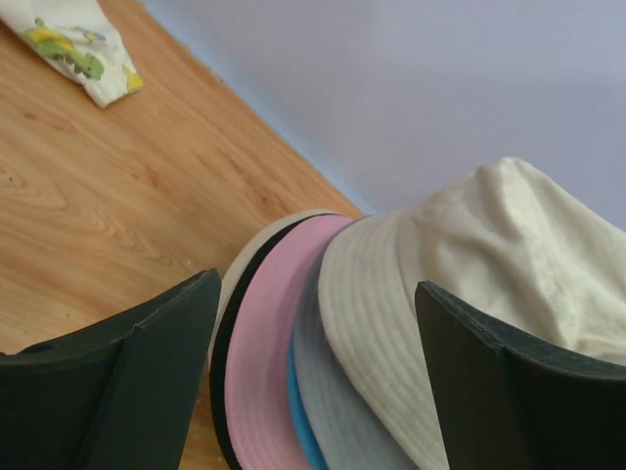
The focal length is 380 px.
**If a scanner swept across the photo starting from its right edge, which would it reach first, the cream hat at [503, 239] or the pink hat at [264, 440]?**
The cream hat

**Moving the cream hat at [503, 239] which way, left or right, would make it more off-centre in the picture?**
Right

